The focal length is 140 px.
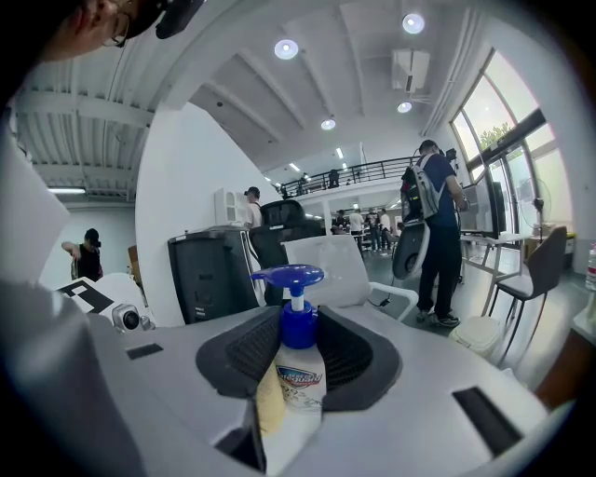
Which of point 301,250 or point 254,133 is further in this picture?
point 254,133

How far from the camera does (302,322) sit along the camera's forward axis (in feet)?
0.31

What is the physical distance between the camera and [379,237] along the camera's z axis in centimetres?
468.4

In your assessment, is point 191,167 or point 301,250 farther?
point 191,167

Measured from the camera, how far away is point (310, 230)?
863 mm

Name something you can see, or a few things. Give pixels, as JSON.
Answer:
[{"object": "soap dispenser", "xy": [296, 374]}]

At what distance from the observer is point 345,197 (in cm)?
534.8

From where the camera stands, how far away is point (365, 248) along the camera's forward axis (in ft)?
17.35

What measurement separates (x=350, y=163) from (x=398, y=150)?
2175mm

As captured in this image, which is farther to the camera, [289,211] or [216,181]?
[216,181]

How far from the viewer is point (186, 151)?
1704mm

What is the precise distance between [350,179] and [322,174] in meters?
1.23

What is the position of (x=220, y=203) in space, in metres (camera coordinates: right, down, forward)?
(-1.360, -0.608, 2.227)

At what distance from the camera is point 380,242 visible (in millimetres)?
4710

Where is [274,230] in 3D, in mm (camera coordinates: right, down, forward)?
(-152, -50, 869)

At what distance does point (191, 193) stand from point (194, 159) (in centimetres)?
61.3

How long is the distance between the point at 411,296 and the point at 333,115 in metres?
6.45

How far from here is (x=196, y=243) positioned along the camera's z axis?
2.886ft
